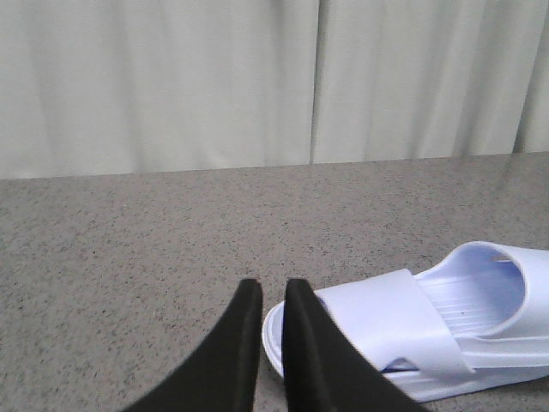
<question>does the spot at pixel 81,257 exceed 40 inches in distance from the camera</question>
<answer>no</answer>
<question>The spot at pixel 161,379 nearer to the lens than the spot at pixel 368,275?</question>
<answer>yes</answer>
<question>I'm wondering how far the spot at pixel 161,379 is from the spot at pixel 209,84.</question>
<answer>Roughly 14.7 inches in a straight line.</answer>
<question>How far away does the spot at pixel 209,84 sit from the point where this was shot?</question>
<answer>21.9 inches, roughly.</answer>
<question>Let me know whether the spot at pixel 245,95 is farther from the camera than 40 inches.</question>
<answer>no</answer>
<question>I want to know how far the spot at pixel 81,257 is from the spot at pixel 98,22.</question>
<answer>Somewhere around 10.6 inches.</answer>
